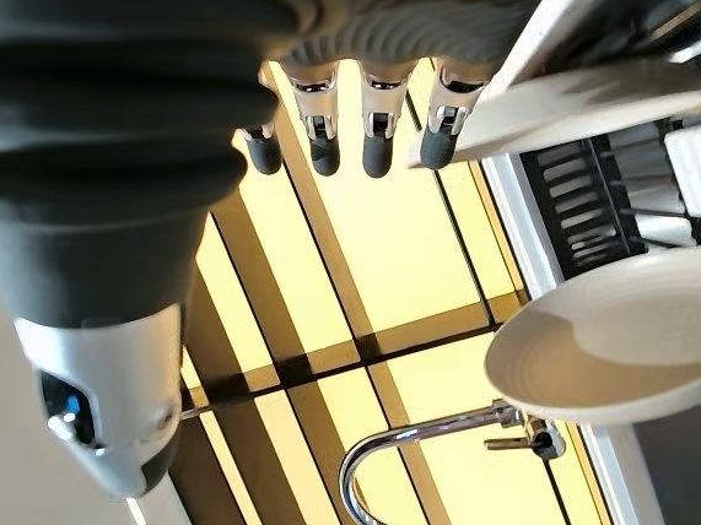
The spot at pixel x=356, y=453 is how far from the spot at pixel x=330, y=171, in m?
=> 0.620m
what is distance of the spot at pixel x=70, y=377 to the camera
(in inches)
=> 2.5in
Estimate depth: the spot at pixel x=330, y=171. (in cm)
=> 19.1cm
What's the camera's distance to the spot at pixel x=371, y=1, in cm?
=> 7.1cm
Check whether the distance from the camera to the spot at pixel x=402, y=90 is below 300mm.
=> yes
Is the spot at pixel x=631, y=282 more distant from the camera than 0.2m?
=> yes
